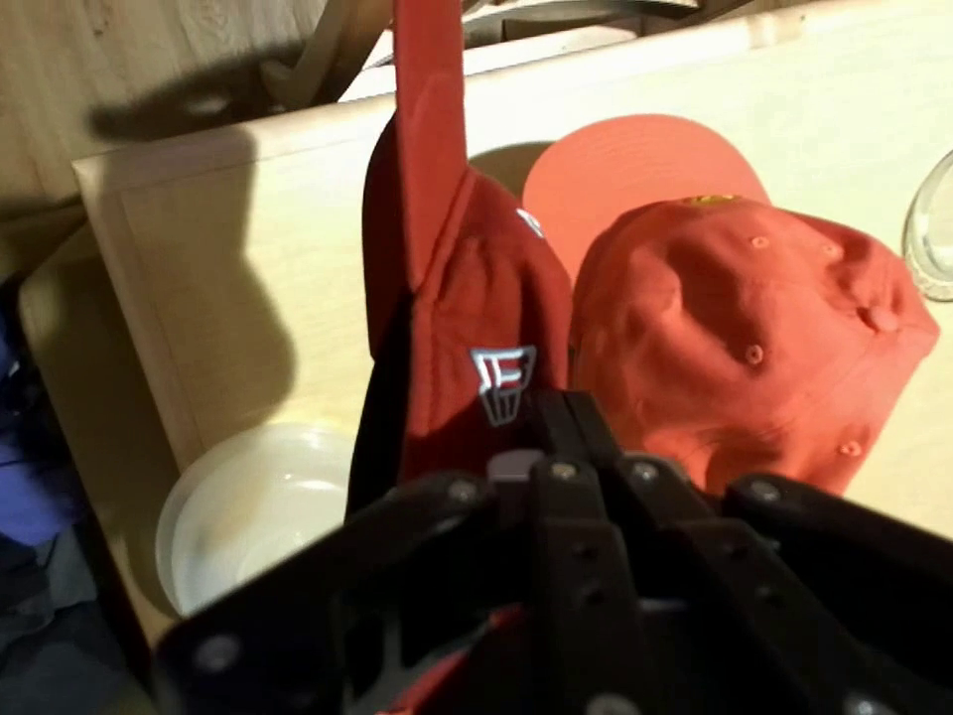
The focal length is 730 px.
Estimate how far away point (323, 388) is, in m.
0.58
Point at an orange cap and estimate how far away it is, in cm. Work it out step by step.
Location: (719, 308)
Opposite edges: (526, 196), (881, 429)
Apparent span = √((881 − 526)² + (429 − 196)²) = 425 px
Actual span ≈ 22.0 cm
Distance = focal length × actual span ÷ apparent span = 730 × 22.0 ÷ 425 = 37.8 cm
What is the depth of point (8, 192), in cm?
120.8
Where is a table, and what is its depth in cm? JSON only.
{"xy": [322, 249], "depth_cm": 54.4}
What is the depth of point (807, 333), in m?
0.33
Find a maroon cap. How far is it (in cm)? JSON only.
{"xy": [476, 292], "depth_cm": 17.6}
